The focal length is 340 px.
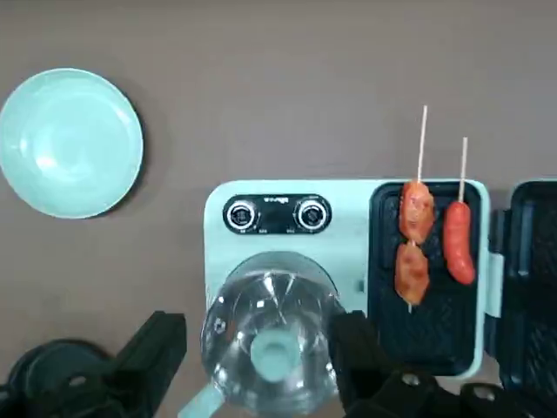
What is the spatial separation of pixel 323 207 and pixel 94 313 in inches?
14.55

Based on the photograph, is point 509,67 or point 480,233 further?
point 509,67

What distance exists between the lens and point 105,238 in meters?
0.48

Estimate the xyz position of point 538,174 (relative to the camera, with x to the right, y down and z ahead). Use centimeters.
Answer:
(35.4, -5.2, 45.9)

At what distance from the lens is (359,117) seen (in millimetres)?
461

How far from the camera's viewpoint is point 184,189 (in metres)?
0.47

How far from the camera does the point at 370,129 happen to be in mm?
462

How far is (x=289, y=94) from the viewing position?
461 mm

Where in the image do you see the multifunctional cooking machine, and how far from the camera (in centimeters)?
(287, 236), 42.2 centimeters

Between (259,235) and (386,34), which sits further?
(386,34)

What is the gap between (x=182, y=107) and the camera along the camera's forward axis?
465 mm

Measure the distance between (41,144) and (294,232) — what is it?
37.7cm

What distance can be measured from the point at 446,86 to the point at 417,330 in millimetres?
328

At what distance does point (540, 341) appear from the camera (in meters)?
0.36

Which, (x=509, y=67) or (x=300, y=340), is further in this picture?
(x=509, y=67)

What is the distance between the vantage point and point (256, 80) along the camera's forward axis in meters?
0.46

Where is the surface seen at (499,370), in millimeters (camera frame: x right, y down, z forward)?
(266, 192, 406)

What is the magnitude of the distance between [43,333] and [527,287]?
646 millimetres
